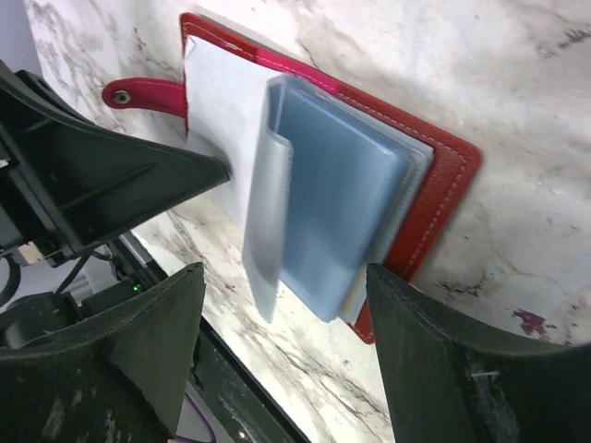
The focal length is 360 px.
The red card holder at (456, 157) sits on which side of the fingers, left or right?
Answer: right
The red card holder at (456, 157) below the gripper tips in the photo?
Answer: no
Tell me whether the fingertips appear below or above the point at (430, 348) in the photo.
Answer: above
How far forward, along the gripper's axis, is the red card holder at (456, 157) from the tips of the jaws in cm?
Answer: 0.9
